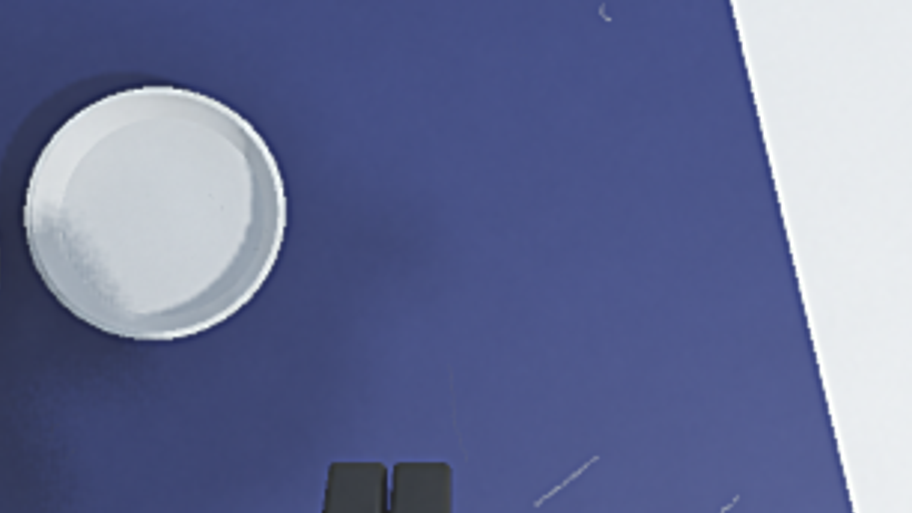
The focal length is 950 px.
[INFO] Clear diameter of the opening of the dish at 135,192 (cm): 4.8 cm
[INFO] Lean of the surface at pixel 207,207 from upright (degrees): 90°
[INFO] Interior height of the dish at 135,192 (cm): 0.6 cm
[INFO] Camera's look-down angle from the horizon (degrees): 83°
